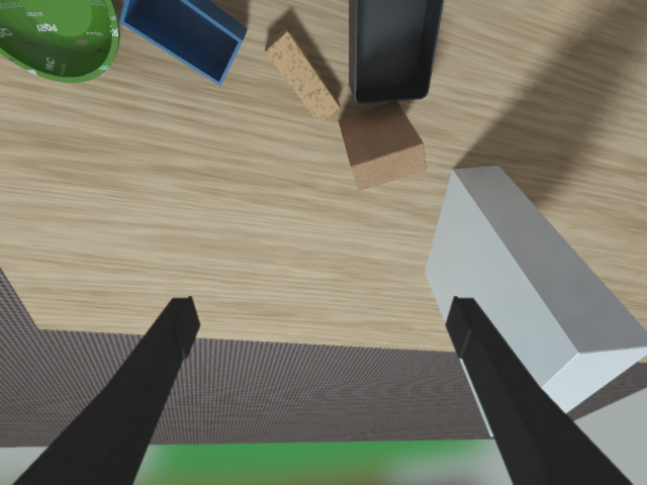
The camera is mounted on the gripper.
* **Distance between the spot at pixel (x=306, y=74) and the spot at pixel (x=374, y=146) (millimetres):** 83
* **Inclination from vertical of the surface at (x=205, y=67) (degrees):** 1
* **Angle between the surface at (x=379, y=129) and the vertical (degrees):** 0
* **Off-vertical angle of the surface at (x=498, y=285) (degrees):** 0
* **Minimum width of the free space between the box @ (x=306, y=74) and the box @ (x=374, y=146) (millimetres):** 15
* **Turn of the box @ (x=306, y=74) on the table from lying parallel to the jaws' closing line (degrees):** 54
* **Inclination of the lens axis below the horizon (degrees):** 46
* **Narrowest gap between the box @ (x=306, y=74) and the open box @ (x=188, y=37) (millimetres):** 17
